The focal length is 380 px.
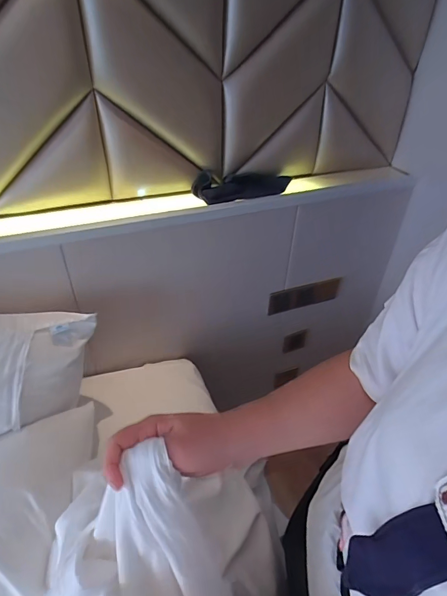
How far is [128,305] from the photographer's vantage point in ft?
3.372

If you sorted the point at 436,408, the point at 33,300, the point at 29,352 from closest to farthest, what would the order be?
the point at 436,408
the point at 29,352
the point at 33,300

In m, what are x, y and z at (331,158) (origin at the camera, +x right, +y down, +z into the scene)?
(0.319, -0.409, 1.109)

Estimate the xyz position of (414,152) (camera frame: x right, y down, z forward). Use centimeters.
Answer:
(53.9, -41.0, 106.4)

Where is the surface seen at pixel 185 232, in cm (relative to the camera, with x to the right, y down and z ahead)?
(-9.4, -16.2, 94.1)

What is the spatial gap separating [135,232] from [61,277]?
20.3 cm

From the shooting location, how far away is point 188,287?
107.2 cm

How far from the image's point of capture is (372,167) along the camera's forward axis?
1.160 metres

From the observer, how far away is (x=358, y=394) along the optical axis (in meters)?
0.406

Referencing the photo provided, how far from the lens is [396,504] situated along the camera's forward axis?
0.254 metres

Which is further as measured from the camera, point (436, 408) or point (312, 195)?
point (312, 195)

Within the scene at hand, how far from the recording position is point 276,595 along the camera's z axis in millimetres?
572

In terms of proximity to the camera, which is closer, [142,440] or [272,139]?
[142,440]

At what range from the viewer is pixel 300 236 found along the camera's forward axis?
110.1 cm

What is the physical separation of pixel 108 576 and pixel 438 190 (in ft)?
3.881

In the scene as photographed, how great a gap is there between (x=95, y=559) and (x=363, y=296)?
1.194 metres

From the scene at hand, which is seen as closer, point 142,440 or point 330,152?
point 142,440

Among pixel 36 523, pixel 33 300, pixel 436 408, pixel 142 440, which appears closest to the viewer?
pixel 436 408

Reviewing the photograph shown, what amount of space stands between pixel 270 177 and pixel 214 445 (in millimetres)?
851

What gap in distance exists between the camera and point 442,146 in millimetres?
1038

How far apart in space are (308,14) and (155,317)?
32.35 inches

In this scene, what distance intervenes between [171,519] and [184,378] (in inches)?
31.62

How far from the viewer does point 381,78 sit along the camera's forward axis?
103.2 cm
